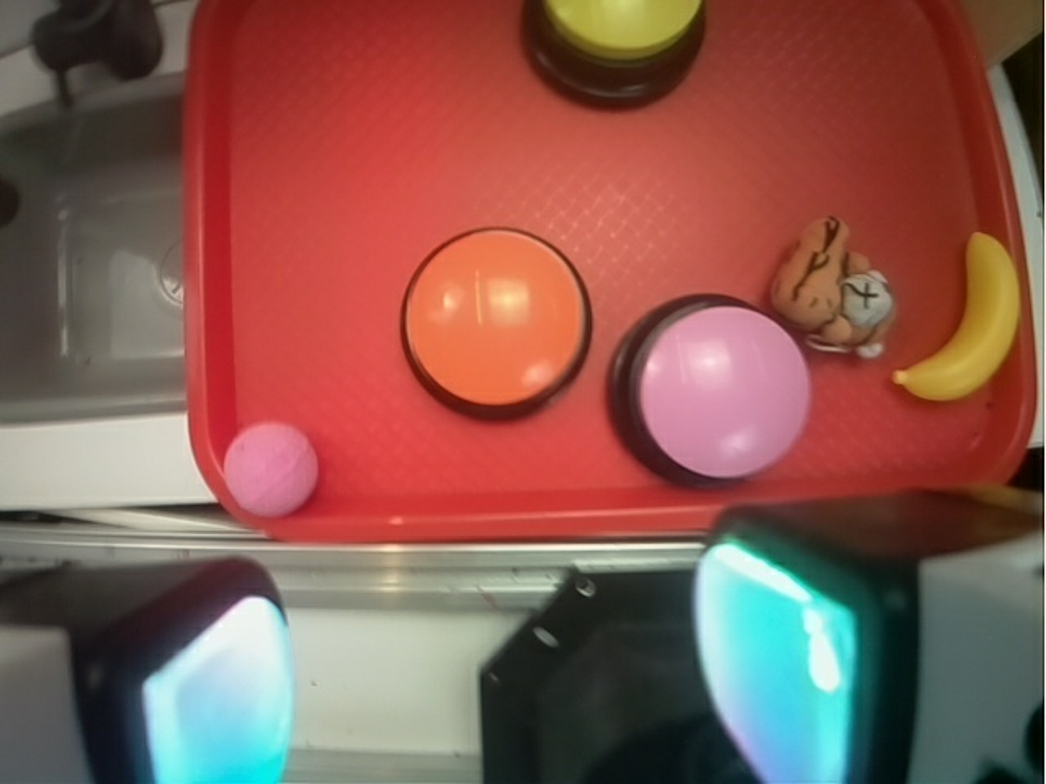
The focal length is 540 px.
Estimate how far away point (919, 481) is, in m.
0.251
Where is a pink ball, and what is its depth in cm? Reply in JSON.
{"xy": [272, 471], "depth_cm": 23.6}
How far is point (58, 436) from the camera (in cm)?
27.5
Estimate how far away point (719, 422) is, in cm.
22.5
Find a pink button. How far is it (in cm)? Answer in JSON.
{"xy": [723, 389], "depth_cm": 22.4}
